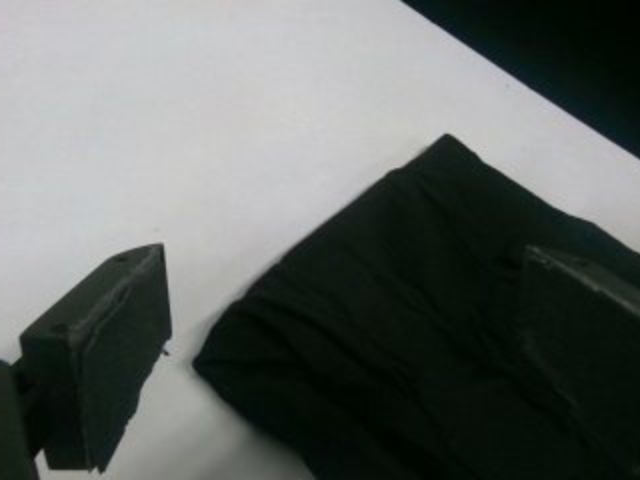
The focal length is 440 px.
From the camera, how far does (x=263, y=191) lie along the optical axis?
20.3cm

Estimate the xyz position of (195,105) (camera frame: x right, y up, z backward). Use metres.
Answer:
(-0.067, 0.072, -0.230)

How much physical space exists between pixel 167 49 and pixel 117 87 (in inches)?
2.13

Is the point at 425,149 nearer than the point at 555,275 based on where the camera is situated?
No

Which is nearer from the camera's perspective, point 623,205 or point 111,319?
point 111,319

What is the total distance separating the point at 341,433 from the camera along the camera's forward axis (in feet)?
0.430

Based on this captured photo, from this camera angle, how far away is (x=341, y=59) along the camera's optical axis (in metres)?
0.324

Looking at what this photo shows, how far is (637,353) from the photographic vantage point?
0.064 metres

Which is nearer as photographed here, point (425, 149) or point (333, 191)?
point (333, 191)

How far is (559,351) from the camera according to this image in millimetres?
79

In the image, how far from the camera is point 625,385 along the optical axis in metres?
0.065

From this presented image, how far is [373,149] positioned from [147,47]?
14.6 cm

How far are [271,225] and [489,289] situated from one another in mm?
103

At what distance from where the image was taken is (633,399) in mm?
63

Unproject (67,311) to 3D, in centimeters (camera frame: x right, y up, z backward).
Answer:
(-4.0, -1.1, -6.7)

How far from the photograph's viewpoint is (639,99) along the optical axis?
15.72 inches

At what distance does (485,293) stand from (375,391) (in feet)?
0.271

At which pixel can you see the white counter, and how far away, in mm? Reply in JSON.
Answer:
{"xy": [81, 129], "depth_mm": 191}

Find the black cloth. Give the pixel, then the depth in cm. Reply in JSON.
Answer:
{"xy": [421, 309], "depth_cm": 17.9}
